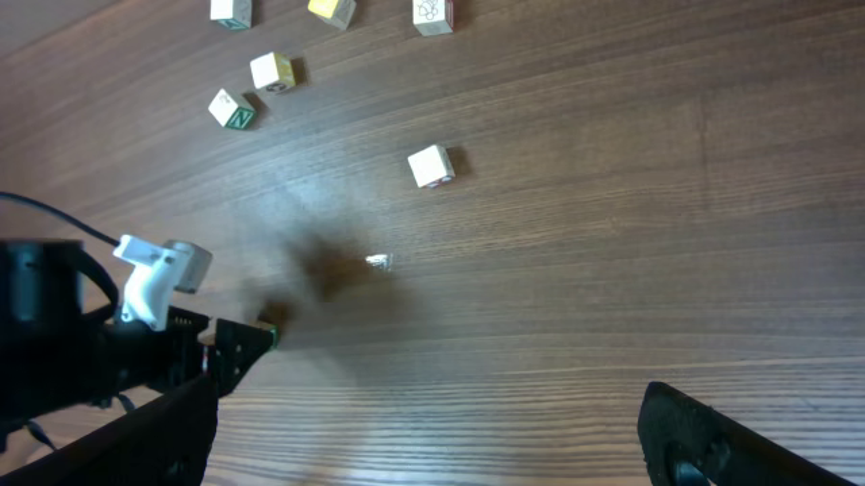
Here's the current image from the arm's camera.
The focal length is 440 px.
Input: In the approach direction, what's the distance between the fingertips and the cube at (x=430, y=162)? (Unit: inches) Roughly is fine.
Output: 13 in
